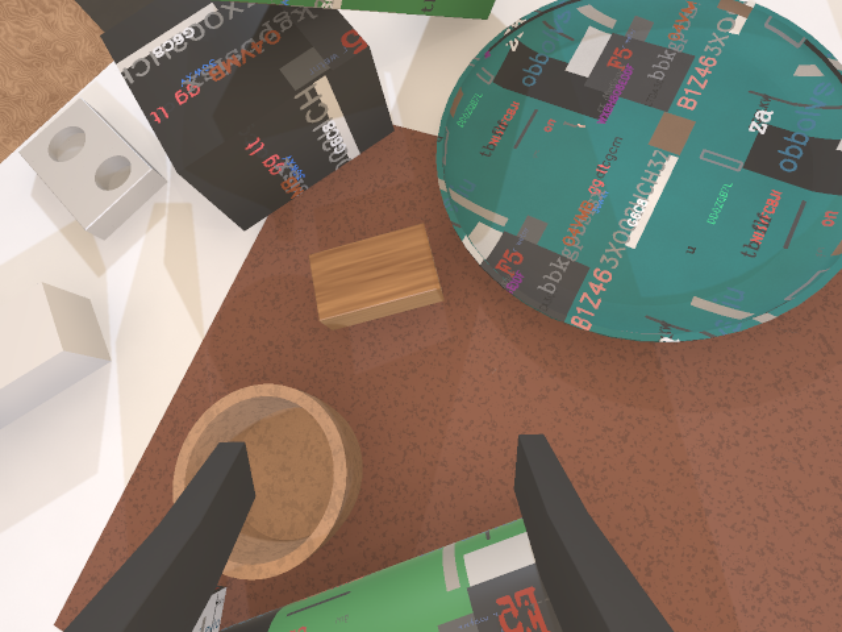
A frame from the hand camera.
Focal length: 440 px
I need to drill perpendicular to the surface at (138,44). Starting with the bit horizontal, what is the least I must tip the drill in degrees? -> 90
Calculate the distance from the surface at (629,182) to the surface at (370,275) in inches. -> 5.2
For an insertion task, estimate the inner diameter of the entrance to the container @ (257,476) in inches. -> 2.4
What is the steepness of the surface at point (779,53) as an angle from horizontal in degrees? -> 26
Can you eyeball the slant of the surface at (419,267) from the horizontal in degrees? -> 0
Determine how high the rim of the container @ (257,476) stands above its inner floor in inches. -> 1.2
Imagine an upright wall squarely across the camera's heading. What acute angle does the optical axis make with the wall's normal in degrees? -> 72
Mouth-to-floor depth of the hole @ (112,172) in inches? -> 0.4
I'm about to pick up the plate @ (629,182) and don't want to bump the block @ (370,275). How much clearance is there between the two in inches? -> 0.5
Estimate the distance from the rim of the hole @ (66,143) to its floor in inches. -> 0.2
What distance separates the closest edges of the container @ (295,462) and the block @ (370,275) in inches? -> 1.2
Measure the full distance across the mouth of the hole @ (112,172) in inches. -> 0.9
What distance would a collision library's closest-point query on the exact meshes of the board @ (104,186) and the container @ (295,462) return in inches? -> 5.5
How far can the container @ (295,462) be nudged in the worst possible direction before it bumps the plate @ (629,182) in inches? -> 3.5
